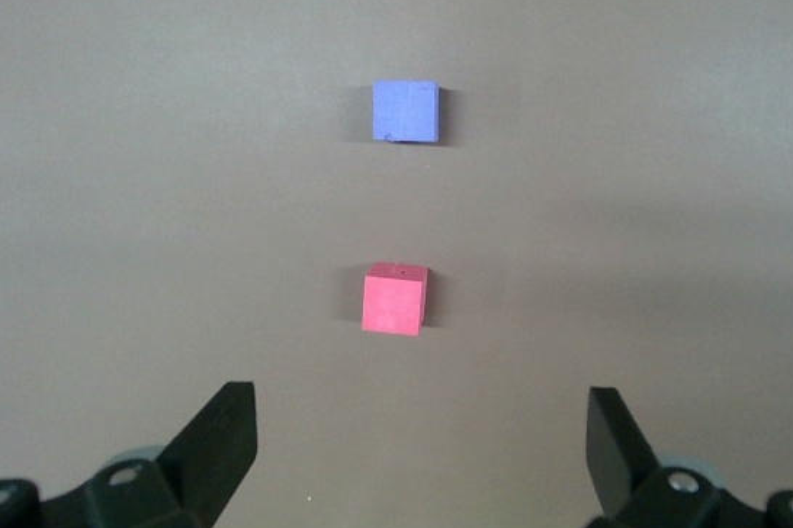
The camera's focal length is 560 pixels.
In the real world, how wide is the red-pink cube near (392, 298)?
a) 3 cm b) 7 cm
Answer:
b
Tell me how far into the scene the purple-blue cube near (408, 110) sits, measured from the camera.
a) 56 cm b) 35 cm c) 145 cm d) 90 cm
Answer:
a
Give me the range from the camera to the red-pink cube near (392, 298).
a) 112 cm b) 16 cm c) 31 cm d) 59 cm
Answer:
d
